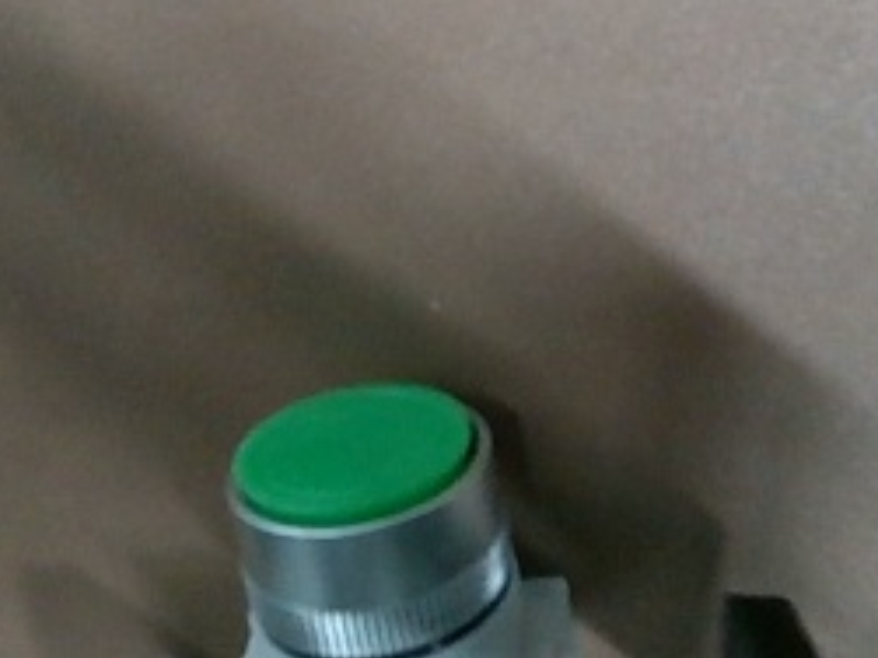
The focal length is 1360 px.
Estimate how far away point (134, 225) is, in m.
0.142
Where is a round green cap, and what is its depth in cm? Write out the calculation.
Position in the image: (351, 453)
Edges: (237, 476), (475, 436)
Size in the image = sqrt((475 - 237)^2 + (476 - 436)^2) = 241 px
True size: about 2.4 cm
Distance from the camera = focal length * true size / size in the image = 1360 * 2.4 / 241 = 13.5 cm
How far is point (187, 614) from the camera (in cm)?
15.8
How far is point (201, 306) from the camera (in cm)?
14.5
